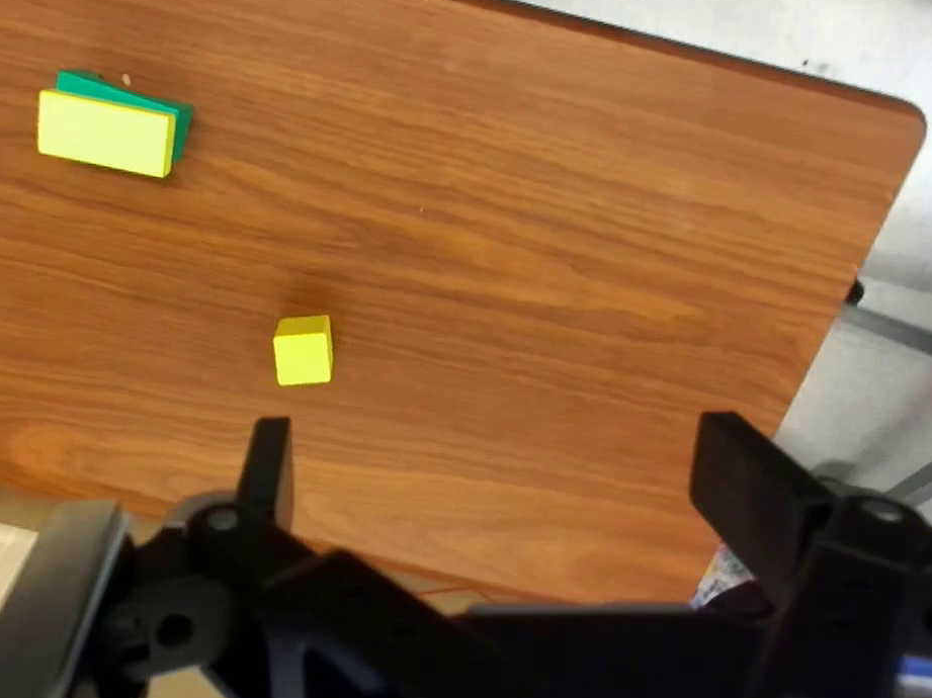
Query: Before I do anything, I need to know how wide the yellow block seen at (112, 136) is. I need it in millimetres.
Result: 28
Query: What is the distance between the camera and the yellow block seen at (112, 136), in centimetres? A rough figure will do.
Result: 35
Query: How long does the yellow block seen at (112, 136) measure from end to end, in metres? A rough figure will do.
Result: 0.06
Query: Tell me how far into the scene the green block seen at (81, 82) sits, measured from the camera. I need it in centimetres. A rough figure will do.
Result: 36
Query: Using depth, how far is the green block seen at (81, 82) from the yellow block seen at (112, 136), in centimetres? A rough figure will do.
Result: 4
